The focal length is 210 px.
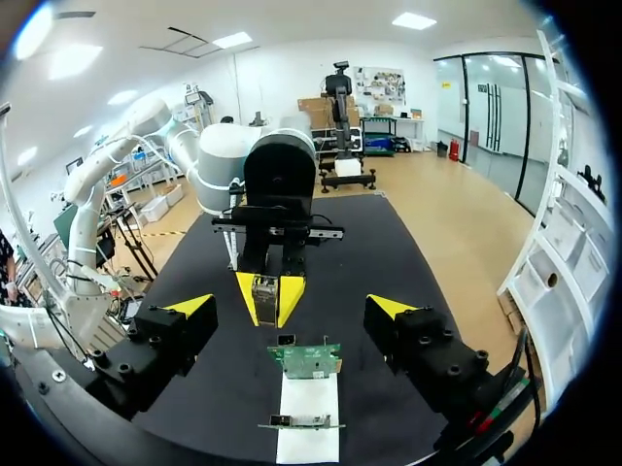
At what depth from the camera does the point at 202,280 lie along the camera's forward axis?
440 millimetres

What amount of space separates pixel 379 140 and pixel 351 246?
3458mm

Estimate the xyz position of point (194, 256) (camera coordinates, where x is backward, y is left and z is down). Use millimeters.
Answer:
(-516, 285, 86)

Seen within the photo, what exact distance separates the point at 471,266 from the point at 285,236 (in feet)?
5.46

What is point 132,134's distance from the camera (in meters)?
0.41

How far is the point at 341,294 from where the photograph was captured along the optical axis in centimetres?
37.0

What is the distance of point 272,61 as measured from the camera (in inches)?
111.40

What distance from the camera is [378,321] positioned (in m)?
0.09

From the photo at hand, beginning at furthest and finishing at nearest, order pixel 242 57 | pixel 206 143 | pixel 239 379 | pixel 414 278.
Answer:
pixel 242 57, pixel 414 278, pixel 206 143, pixel 239 379

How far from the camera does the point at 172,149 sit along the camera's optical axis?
16.38 inches

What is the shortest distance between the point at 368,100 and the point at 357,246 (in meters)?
3.87

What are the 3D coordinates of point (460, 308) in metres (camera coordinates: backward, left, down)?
(-0.906, -1.021, 0.518)

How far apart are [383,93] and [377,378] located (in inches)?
170.21

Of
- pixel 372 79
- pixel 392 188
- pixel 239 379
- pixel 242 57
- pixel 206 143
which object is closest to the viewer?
pixel 239 379

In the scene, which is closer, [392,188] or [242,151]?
[242,151]

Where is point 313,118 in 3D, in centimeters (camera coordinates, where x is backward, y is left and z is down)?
(-309.8, -26.7, -179.2)

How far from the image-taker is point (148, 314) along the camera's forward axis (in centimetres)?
6.4

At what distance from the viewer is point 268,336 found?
31.3cm

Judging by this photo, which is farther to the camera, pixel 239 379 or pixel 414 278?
pixel 414 278

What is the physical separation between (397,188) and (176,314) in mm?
2568

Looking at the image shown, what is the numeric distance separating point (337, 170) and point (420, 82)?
3160 mm

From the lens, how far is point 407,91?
3.06 metres

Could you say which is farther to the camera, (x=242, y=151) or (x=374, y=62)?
(x=374, y=62)
